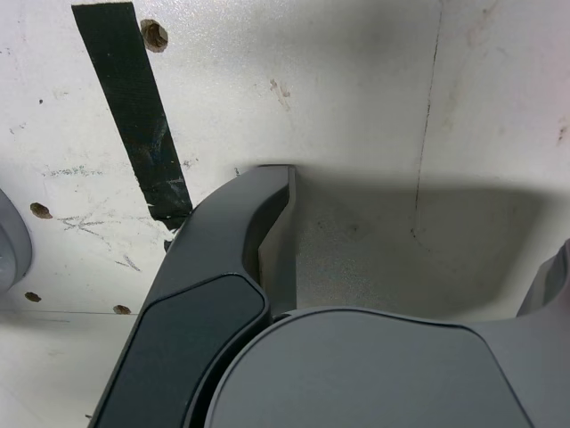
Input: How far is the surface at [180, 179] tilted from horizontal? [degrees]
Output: 0
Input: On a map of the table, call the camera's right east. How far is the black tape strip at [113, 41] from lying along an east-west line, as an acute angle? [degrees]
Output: 84
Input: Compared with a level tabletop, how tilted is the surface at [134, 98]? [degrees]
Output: 1
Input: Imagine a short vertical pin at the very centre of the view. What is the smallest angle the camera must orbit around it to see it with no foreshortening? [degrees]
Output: 54
